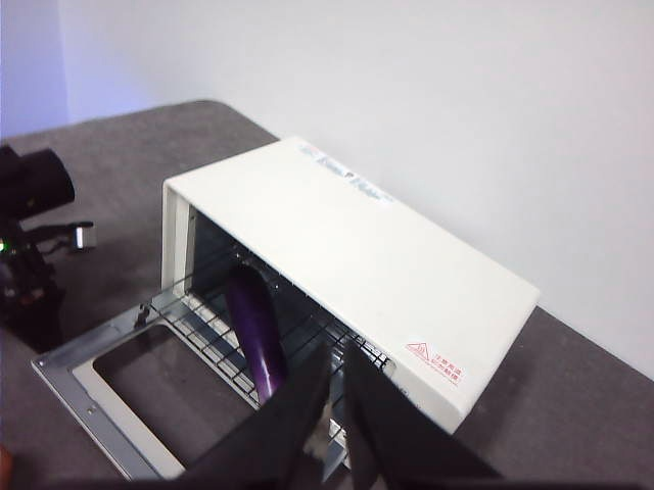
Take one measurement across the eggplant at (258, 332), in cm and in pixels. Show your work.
Real size ≈ 4.2 cm
Endpoints: (237, 338), (278, 328)
Size in the image = √((278 - 237)² + (338 - 328)²) = 42 px
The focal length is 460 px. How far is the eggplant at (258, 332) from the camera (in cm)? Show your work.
Distance = focal length × real size / size in the image = 460 × 4.2 / 42 = 46.0 cm
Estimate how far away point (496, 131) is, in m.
0.72
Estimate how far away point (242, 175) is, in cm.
50.9
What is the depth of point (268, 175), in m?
0.52
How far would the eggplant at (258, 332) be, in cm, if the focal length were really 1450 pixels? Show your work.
Distance = focal length × real size / size in the image = 1450 × 4.2 / 42 = 145.0 cm
